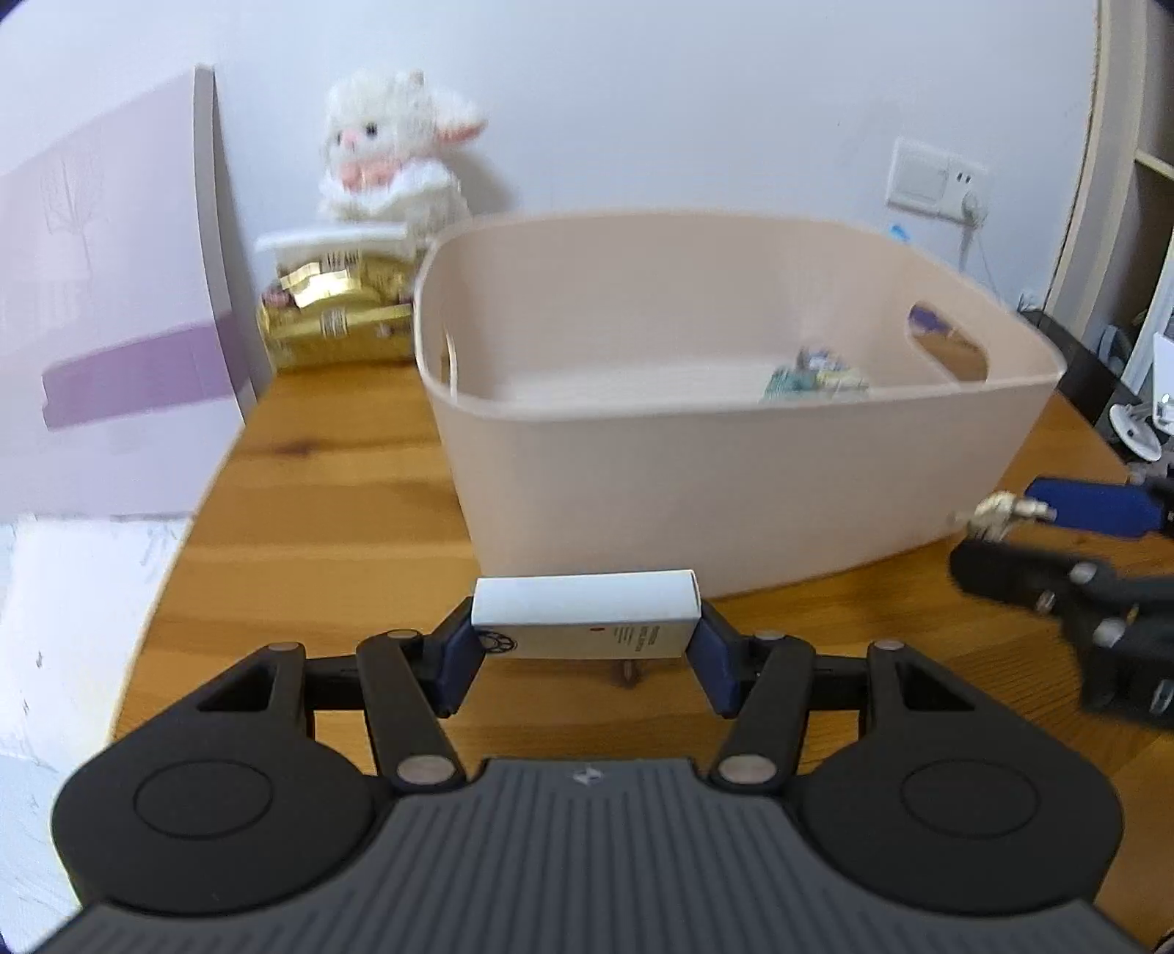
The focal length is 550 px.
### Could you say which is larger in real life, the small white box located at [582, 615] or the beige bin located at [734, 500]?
the beige bin

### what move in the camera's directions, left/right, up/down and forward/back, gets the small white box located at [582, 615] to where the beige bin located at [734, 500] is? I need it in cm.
right 4.8 cm, up 2.5 cm, forward 4.8 cm

